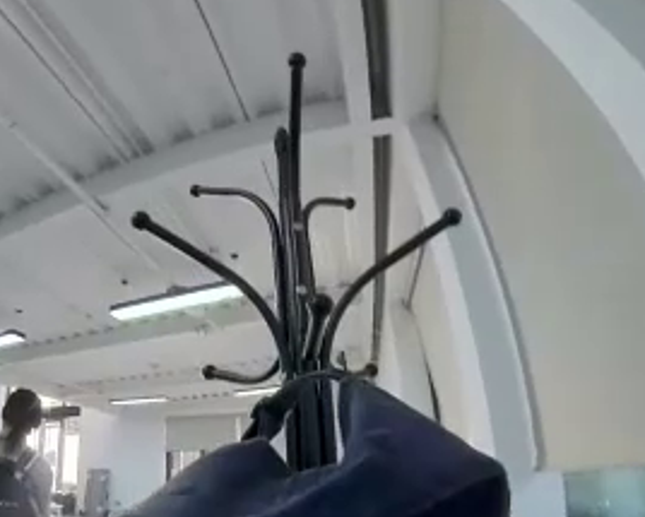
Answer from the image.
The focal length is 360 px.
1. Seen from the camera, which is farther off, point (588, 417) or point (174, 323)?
Seen from the camera, of point (588, 417) and point (174, 323) the further one is point (174, 323).
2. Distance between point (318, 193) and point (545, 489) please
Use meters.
distance from point (318, 193) to point (545, 489) is roughly 2.1 meters
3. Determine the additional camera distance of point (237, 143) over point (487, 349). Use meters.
Behind point (487, 349), at a greater camera distance, sits point (237, 143), by 0.8 meters.
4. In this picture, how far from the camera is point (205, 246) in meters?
The range from the camera to point (205, 246) is 2.8 meters.
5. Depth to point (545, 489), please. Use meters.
Seen from the camera, point (545, 489) lies at a depth of 0.9 meters.
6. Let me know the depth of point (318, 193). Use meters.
From the lens, point (318, 193) is about 2.5 meters away.
